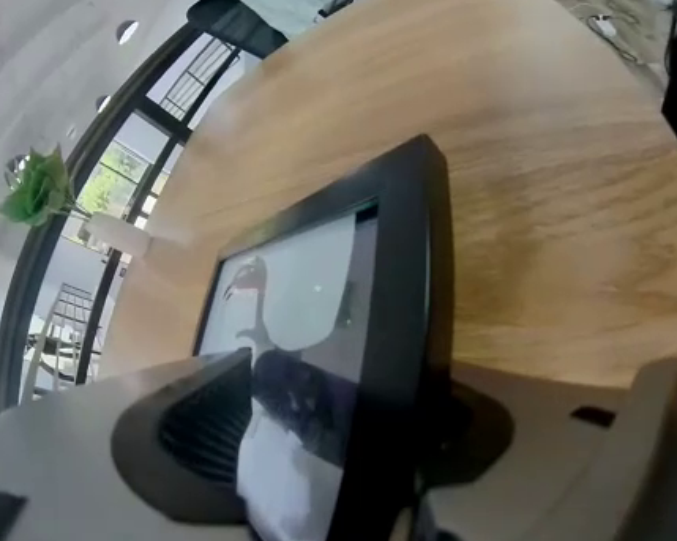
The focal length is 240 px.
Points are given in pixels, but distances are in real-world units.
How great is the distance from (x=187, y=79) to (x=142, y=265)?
6.629 meters

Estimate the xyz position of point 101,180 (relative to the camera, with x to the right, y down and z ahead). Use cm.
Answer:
(-537.8, -185.4, 364.6)

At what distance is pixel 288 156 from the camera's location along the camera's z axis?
228 mm

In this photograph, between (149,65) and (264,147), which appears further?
(149,65)

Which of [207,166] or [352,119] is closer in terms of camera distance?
[352,119]

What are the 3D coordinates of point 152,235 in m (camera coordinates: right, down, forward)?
(-0.372, -0.059, 0.392)

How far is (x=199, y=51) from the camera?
3304mm

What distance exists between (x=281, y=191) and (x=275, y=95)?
0.759 feet

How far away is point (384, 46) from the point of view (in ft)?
0.671

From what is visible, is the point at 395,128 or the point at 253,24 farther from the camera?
the point at 253,24

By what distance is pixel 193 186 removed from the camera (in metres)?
0.355

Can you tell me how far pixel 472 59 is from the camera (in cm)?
14.0

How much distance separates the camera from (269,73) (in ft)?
1.238

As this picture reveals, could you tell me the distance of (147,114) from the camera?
50.0 centimetres

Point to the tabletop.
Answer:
(549, 175)

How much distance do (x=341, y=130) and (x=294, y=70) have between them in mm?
251

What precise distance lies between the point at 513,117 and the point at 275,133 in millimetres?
255

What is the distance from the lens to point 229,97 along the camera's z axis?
475 mm
